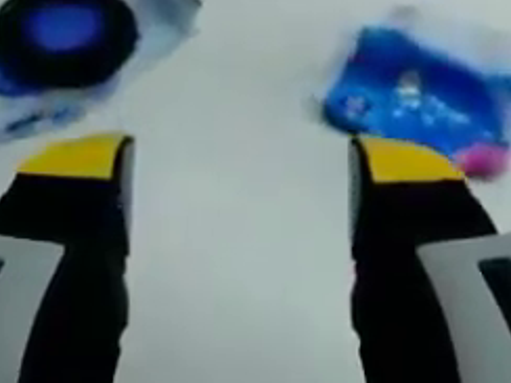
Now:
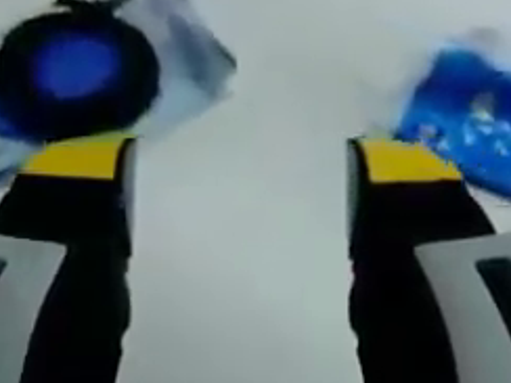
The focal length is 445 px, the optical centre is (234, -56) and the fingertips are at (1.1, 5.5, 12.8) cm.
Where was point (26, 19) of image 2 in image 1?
out of view
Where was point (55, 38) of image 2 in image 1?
[42, 6]
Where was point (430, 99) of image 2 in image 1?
[358, 75]
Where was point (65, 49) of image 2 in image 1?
[52, 13]
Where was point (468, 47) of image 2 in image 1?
[390, 25]
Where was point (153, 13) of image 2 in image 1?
out of view
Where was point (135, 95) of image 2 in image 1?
[117, 45]
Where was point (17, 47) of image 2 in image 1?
[10, 16]
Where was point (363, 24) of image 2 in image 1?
[303, 9]
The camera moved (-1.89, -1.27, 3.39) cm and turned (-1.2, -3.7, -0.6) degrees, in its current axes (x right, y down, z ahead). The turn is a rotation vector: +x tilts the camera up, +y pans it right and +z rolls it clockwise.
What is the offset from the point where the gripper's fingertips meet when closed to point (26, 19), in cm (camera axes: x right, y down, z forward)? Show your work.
Same point in image 1: out of view, so can't triangulate
Depth by eye ≈ 30.0 cm
Right of the camera ≈ -15.4 cm
Down from the camera ≈ 5.6 cm
From the fingertips = (right, down, depth) - fingertips = (-15.4, 5.6, 30.0) - (1.1, 5.5, 12.8) = (-16.5, 0.1, 17.2) cm
Between the fingers? no
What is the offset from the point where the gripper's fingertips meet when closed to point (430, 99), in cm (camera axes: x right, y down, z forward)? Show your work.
Same point in image 1: (358, 75)
Lens distortion: too large to triangulate
Depth by eye ≈ 23.8 cm
Right of the camera ≈ 11.8 cm
Down from the camera ≈ 9.4 cm
From the fingertips = (right, down, depth) - fingertips = (11.8, 9.4, 23.8) - (1.1, 5.5, 12.8) = (10.7, 3.9, 11.0) cm
Between the fingers? no
